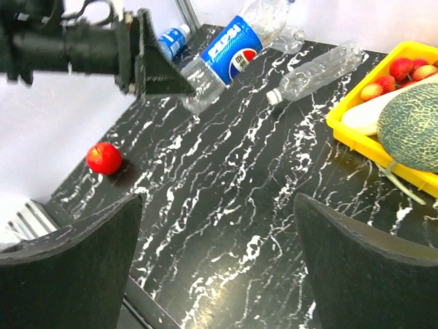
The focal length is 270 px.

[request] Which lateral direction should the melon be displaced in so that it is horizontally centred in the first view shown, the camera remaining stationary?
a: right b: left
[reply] b
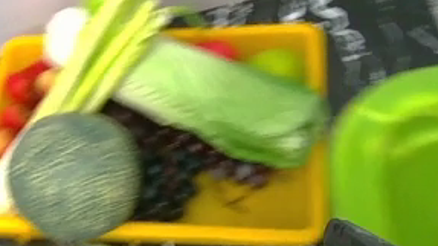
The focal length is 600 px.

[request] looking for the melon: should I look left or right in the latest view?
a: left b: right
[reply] a
